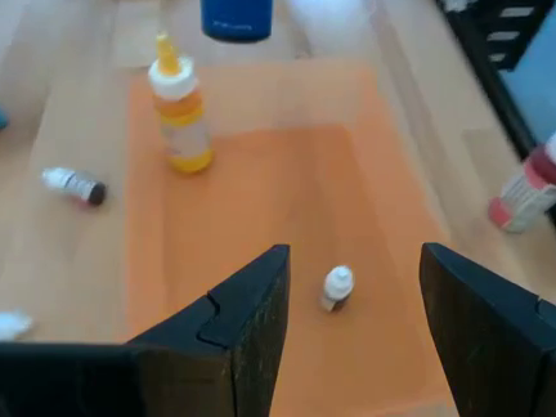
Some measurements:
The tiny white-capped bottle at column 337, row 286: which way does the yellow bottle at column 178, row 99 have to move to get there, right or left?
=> right
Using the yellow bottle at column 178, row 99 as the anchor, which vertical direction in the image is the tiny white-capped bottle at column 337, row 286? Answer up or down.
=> down
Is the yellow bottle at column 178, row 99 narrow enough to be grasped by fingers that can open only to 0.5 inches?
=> no
